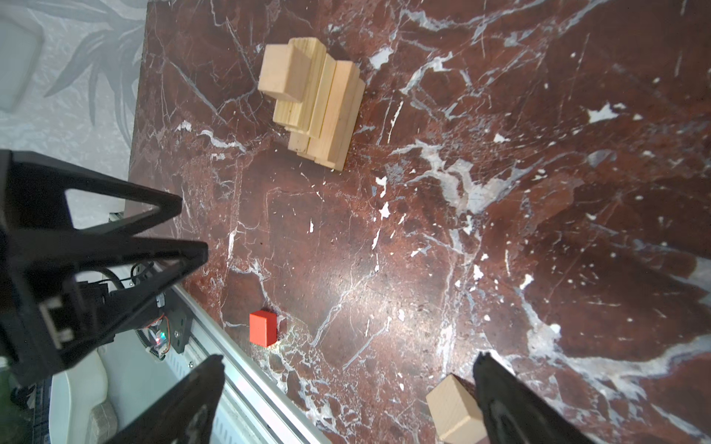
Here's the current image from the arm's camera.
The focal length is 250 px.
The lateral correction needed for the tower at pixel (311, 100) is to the left.
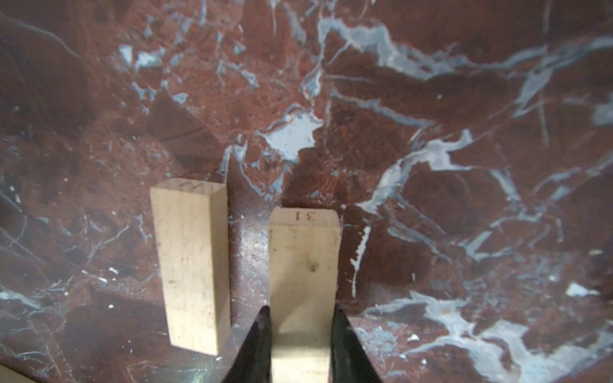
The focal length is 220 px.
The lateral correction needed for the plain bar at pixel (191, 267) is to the left.
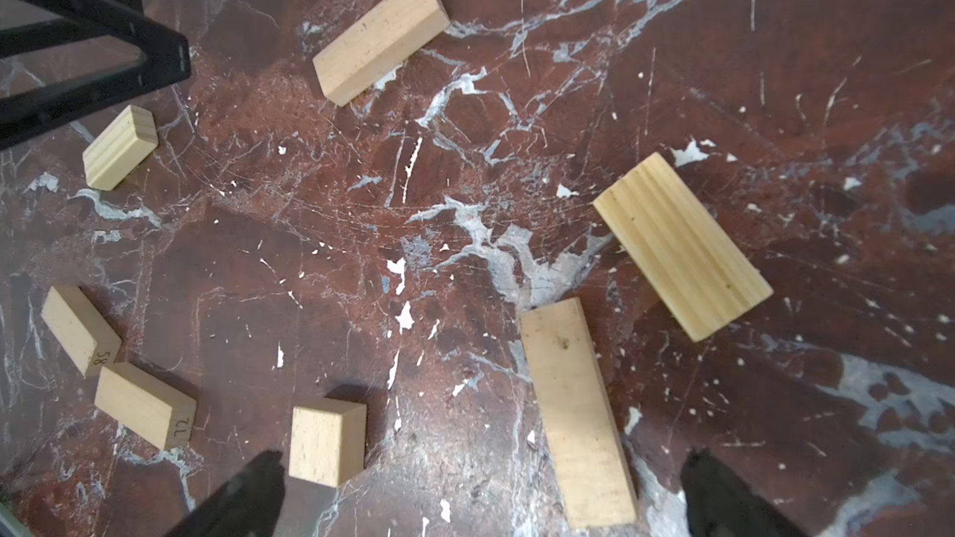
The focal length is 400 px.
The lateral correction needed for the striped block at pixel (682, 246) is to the right.
